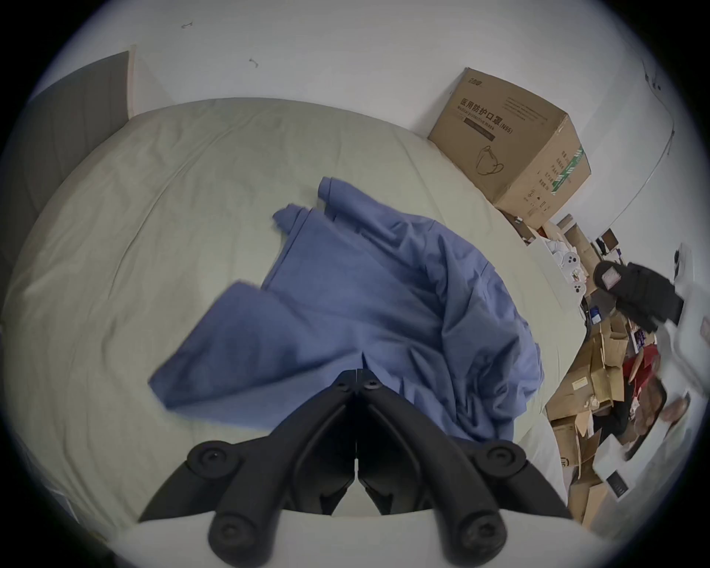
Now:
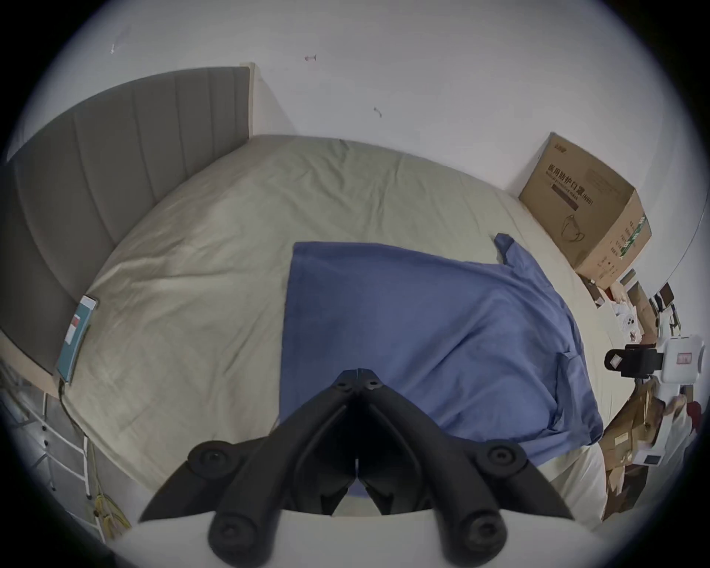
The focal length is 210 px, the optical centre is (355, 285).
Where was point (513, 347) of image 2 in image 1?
[345, 299]
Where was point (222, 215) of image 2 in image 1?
[69, 209]
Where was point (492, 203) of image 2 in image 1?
[382, 136]
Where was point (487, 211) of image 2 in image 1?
[367, 142]
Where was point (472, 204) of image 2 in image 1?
[347, 136]
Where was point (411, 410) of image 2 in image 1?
on the gripper
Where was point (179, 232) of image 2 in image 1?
out of view
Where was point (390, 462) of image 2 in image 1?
on the gripper
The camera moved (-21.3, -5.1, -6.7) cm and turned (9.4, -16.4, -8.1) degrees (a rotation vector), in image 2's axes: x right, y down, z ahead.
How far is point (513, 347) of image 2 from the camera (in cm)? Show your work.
Same point in image 1: (345, 299)
Lens distortion: too large to triangulate
Depth by eye ≈ 27.4 cm
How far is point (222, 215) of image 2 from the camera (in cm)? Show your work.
Same point in image 1: (69, 209)
Lens distortion: too large to triangulate
Depth by eye ≈ 34.6 cm
